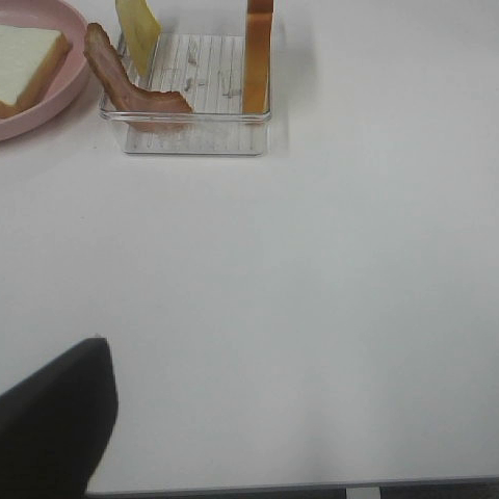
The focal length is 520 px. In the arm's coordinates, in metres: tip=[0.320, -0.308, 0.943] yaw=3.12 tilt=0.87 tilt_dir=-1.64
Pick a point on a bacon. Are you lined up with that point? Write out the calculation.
Bacon: at (128, 98)
Going straight down, the gripper lands at: (274, 460)
Error right in the image ≈ -0.127 m
Error up in the image ≈ 0.273 m
Image right, in the arm's axes = (cos(yaw), sin(yaw)) = (cos(3.12), sin(3.12)) = (-1.000, 0.022)
Image up, in the arm's axes = (-sin(yaw), cos(yaw)) = (-0.022, -1.000)
Move = error right * image right + error up * image up = -0.127 * (-1.000, 0.022) + 0.273 * (-0.022, -1.000) = (0.121, -0.276) m
Goal = tip + move = (0.320, -0.308) + (0.121, -0.276) = (0.441, -0.584) m
Distance to move = sqrt(0.121^2 + (-0.276)^2) = 0.301 m
Lined up (within 0.02 m)? 0.301 >= 0.02, so no
